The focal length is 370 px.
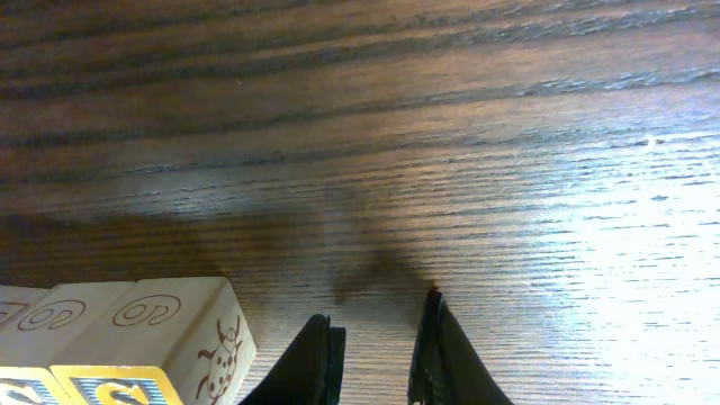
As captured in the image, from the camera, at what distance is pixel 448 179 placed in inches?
3.15

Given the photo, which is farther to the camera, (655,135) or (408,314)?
(408,314)

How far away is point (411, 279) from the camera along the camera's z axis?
0.304 ft

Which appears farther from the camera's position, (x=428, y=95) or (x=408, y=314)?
(x=408, y=314)

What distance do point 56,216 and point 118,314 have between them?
0.115 ft

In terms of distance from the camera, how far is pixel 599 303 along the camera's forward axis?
0.287ft

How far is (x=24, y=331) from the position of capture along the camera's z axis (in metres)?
0.094

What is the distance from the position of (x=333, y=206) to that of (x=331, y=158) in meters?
0.012

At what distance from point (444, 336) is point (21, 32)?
112mm

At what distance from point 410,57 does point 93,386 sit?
0.099m

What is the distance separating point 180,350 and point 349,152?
5.8cm

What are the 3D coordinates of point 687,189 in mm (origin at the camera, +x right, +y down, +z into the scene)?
(67, -2, 73)

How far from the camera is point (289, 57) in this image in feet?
0.240

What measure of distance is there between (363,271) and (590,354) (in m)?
0.063

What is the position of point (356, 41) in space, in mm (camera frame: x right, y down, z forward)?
(0, -31, 70)

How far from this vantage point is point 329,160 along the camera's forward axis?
3.22 inches

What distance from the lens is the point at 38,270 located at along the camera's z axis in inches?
4.44

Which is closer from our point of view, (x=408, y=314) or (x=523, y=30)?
(x=523, y=30)

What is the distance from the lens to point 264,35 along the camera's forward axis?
72 mm

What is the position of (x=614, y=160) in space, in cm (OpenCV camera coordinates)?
(5.2, -0.8, 7.3)

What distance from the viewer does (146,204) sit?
0.095 metres
